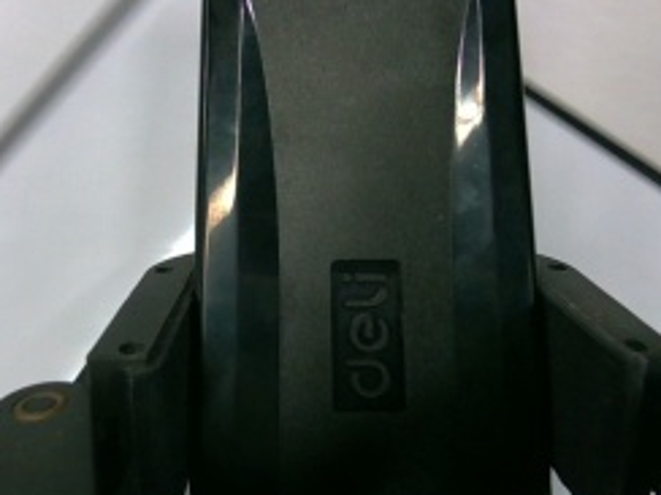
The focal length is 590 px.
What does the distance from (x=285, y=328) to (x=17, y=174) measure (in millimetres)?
74

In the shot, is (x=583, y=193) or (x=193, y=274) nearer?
(x=193, y=274)

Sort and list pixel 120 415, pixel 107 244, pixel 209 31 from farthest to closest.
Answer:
1. pixel 107 244
2. pixel 209 31
3. pixel 120 415

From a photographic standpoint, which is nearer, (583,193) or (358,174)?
(358,174)

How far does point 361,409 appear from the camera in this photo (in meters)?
0.07

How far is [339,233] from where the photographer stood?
7.9cm

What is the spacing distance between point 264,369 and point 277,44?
0.147 feet

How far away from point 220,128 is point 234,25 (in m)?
0.01

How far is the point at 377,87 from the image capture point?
3.22 inches

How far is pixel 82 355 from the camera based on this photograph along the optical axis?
0.361 ft

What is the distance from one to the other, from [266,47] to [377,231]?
3.0 centimetres

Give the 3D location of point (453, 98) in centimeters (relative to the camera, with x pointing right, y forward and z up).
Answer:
(1.7, 8.2, 2.0)

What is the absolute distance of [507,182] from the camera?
0.08 metres

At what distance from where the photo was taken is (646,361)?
6.1cm

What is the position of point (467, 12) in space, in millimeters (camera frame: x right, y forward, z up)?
(19, 84, 33)

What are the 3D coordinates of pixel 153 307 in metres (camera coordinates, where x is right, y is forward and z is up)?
(-0.023, 0.075, -0.008)

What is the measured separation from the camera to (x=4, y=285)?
11.2cm

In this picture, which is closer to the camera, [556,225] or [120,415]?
[120,415]

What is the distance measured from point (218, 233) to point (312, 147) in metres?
0.02

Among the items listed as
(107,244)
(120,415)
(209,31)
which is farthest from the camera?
(107,244)

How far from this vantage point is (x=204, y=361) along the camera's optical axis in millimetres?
76

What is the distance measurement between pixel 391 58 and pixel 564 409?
5.2 cm

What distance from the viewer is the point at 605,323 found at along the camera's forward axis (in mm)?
69
